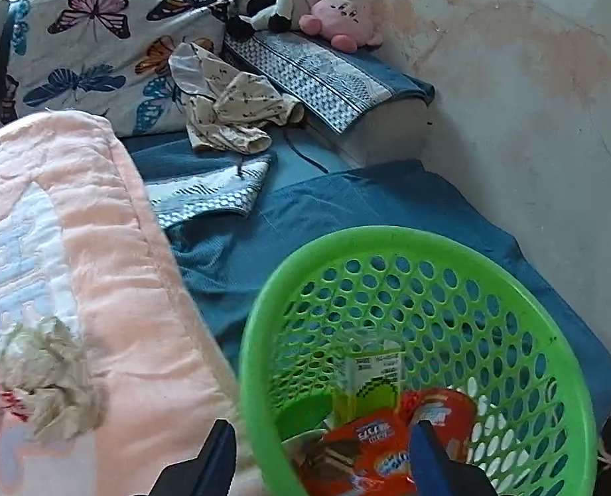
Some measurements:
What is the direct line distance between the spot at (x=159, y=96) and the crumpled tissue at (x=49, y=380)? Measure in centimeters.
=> around 88.7 centimeters
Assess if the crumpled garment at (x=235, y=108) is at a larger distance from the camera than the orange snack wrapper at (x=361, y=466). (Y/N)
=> Y
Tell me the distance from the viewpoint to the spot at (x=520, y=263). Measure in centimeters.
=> around 80.7 centimeters
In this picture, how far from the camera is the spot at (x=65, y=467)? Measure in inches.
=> around 6.4 inches
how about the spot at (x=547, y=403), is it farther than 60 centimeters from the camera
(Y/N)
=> N
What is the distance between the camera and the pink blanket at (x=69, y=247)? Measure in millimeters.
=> around 260 millimeters
